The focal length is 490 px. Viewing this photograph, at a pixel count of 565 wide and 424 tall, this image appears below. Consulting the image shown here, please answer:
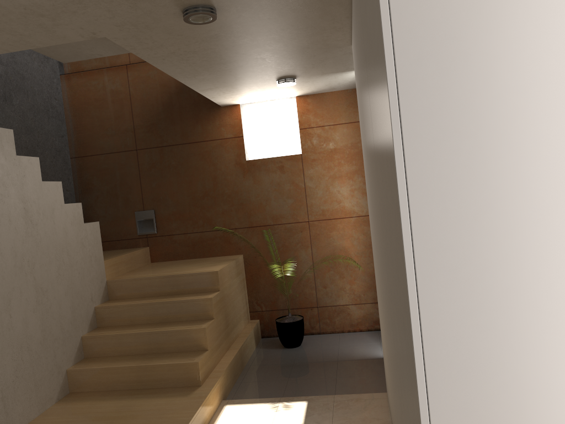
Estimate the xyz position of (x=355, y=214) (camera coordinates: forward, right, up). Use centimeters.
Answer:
(509, 76, -3)

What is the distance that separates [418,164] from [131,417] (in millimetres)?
2831

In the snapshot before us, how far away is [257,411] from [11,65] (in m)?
3.90

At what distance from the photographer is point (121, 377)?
12.0ft

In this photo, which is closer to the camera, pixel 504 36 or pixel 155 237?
pixel 504 36

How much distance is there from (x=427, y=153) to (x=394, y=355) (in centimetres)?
116

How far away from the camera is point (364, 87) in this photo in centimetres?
216

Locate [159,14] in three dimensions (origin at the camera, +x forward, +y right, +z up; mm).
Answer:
(2504, -628, 1012)

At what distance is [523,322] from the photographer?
3.57 ft

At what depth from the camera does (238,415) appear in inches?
135

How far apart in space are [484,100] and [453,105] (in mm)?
65

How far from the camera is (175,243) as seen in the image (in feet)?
17.7

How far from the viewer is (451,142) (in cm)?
109

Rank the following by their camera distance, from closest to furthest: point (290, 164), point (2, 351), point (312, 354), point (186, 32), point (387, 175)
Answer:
point (387, 175), point (186, 32), point (2, 351), point (312, 354), point (290, 164)

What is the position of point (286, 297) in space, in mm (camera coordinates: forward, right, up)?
(5241, 38, -913)

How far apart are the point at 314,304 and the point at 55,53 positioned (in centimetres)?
337

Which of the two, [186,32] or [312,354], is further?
[312,354]

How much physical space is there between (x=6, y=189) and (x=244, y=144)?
249 centimetres

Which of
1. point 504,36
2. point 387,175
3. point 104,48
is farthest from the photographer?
point 104,48

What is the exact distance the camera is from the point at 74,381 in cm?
372

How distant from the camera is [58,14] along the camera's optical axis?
237 centimetres

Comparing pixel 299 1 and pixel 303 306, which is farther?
pixel 303 306

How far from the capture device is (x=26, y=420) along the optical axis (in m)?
3.24
